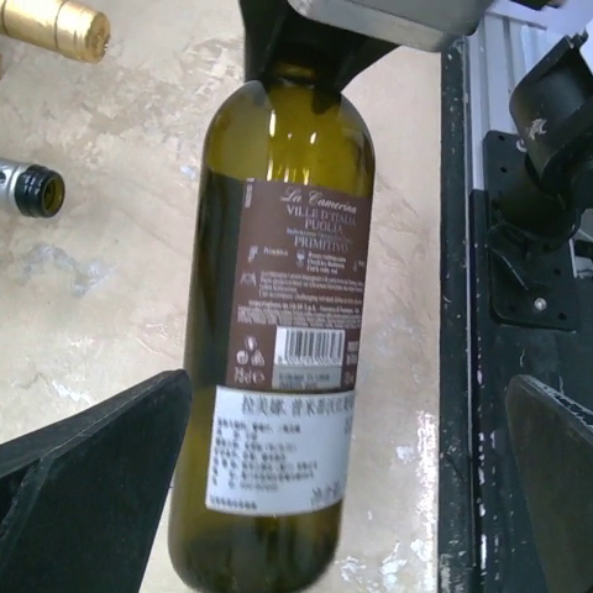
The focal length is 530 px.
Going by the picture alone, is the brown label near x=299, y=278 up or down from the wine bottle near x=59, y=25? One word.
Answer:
Down.
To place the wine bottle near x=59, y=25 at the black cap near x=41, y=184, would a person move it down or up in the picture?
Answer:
Down.
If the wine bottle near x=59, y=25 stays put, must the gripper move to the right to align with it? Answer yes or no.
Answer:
No.
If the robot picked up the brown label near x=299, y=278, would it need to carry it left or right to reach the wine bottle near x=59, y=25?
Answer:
Left.
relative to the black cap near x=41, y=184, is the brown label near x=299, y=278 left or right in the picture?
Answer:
Right.
